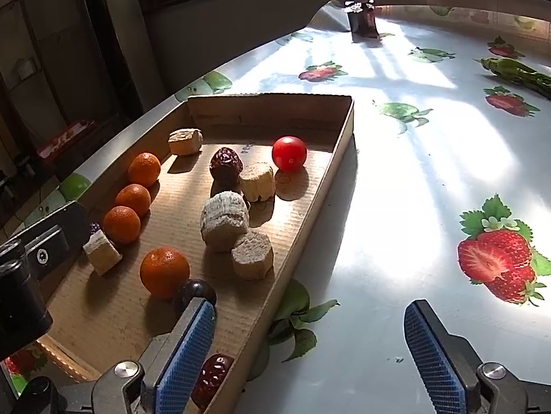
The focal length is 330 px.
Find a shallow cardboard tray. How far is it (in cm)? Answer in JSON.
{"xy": [105, 319], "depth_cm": 19.1}
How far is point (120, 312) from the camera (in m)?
0.194
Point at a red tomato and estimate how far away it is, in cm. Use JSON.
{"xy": [287, 152], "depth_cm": 26.3}
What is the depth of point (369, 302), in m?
0.184
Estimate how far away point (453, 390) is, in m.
0.068
